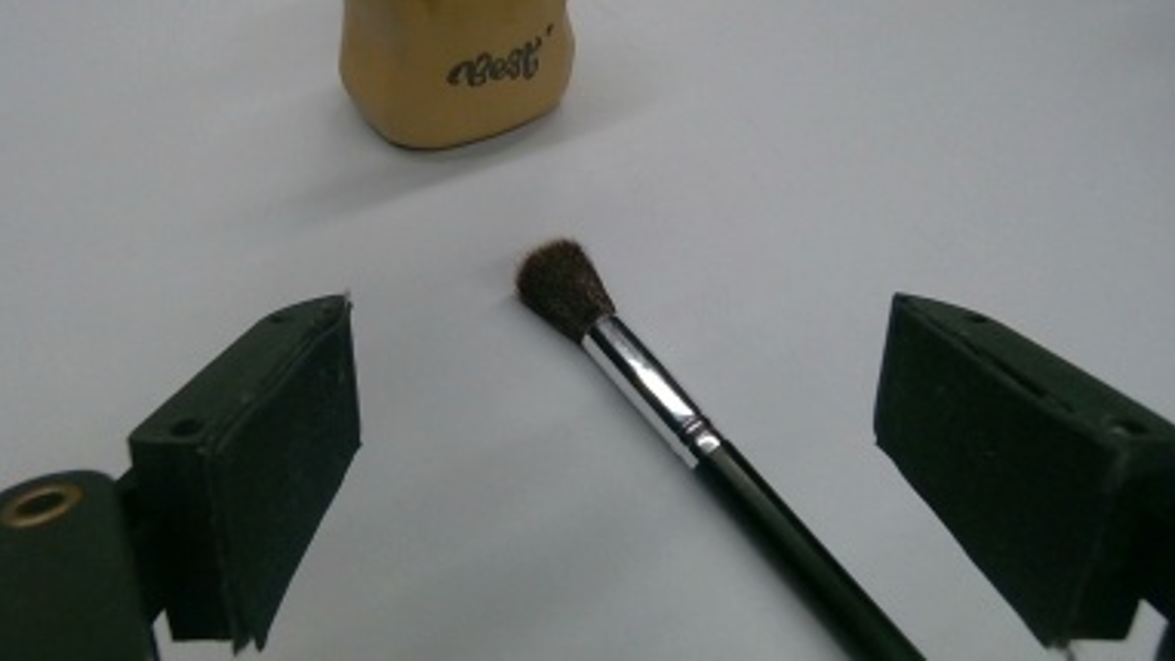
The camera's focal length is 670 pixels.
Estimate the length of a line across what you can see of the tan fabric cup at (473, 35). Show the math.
Real size ≈ 7.7 cm
Edges: (342, 35), (570, 35)
Apparent size = 570 - 342 = 228 px
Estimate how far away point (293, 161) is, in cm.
23.5
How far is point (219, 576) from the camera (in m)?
0.066
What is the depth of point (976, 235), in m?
0.227
